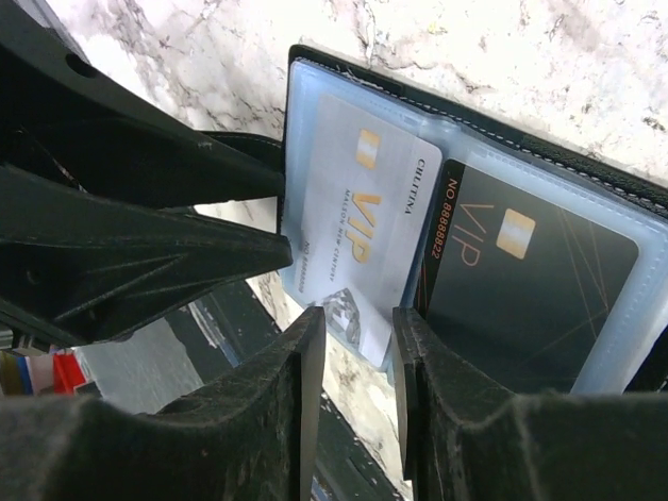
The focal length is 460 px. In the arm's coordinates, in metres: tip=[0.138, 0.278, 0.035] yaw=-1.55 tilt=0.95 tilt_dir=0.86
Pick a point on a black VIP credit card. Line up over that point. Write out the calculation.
Black VIP credit card: at (525, 268)
Spot straight below the gripper: (387, 304)
Offset right in the image ≈ 0.049 m
Offset up in the image ≈ 0.024 m
Image right, in the arm's axes = (cos(yaw), sin(yaw)) = (cos(-1.55), sin(-1.55)) = (0.021, -1.000)
Image up, in the arm's axes = (-sin(yaw), cos(yaw)) = (1.000, 0.021)
Move = offset right · image right + offset up · image up = 0.049 · (0.021, -1.000) + 0.024 · (1.000, 0.021) = (0.025, -0.048) m
Goal = tip + move = (0.138, 0.278) + (0.025, -0.048) = (0.163, 0.230) m
Length of the move = √(0.025² + (-0.048)²) = 0.054 m
Lined up already (within 0.02 m)? 0.054 ≥ 0.02, so no
